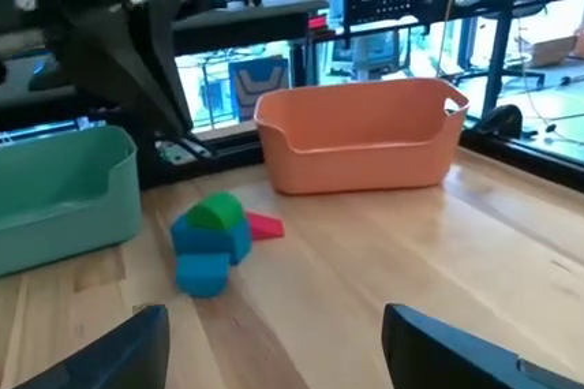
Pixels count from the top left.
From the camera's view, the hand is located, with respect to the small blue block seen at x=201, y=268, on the right.
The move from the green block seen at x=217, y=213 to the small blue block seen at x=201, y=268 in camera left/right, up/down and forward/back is 11mm left, 41mm down and 15mm back.
